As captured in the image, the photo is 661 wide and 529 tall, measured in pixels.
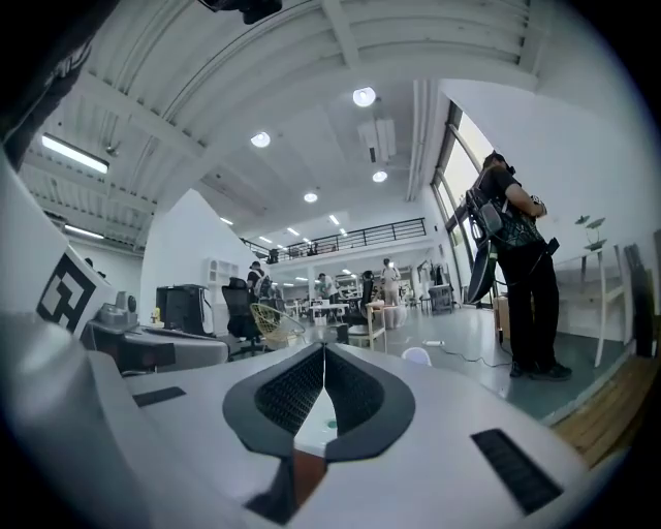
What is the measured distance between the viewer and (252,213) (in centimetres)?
737.0

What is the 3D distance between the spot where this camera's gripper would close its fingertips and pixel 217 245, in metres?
4.721

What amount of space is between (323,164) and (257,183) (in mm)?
2733

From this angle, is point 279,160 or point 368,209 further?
point 368,209

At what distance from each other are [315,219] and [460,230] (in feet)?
18.257

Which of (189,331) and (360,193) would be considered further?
(360,193)

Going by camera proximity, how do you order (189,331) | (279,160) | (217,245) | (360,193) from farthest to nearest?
1. (360,193)
2. (279,160)
3. (217,245)
4. (189,331)

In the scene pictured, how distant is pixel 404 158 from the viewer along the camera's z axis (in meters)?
4.268

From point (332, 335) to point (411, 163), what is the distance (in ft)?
17.786

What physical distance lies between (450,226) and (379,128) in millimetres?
3534

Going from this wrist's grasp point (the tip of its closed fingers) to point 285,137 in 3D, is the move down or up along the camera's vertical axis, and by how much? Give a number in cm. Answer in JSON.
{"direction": "up", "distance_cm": 388.2}

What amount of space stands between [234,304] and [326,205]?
19.442ft

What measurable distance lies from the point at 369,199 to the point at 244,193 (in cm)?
541.9

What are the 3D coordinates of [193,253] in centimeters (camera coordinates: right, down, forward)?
(-312.0, -30.2, 297.4)

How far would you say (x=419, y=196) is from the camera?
17.868 feet

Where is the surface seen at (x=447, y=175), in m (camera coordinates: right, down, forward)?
(3.481, -2.663, 3.509)

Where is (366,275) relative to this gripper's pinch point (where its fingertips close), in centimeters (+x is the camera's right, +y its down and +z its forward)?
(59.3, 8.2, 225.5)

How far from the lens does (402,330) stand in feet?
8.698

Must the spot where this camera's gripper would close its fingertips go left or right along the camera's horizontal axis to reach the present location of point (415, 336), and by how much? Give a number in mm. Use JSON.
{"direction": "right", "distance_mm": 1378}

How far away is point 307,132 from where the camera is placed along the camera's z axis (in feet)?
12.069

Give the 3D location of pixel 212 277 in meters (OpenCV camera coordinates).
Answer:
(-2.845, 0.266, 3.335)

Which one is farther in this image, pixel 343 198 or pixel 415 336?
pixel 343 198

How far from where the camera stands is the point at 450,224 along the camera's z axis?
154.27 inches

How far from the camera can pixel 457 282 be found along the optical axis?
393.1cm

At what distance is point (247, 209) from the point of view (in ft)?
22.907

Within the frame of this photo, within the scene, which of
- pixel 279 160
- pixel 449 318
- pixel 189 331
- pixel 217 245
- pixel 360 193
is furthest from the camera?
pixel 360 193

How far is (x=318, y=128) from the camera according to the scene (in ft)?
11.688
